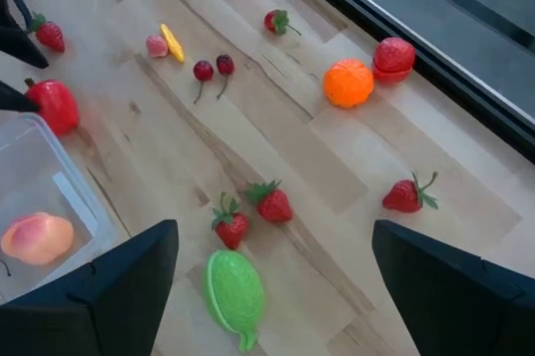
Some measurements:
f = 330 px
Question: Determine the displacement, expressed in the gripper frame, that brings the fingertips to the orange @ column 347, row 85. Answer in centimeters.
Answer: Right 8.5 centimeters, up 2.8 centimeters and forward 25.0 centimeters

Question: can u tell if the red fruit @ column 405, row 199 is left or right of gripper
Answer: Right

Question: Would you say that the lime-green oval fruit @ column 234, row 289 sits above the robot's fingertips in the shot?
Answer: No

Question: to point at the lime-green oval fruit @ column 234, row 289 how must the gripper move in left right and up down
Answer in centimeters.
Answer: Left 2.7 centimeters and down 12.4 centimeters

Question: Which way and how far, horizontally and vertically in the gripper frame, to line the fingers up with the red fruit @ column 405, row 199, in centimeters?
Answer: Right 12.8 centimeters and down 6.8 centimeters

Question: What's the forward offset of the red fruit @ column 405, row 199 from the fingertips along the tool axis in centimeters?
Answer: 17.6 centimeters

